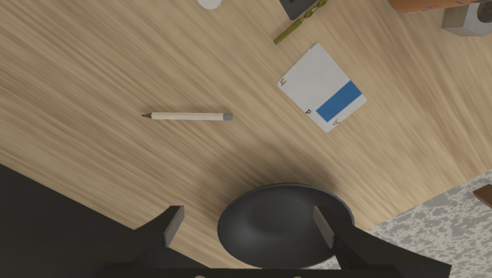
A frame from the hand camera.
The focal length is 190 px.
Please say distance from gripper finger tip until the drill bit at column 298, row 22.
163 mm
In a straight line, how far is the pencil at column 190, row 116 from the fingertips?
129 mm
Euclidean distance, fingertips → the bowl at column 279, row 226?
207 mm
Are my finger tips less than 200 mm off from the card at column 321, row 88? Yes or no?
yes
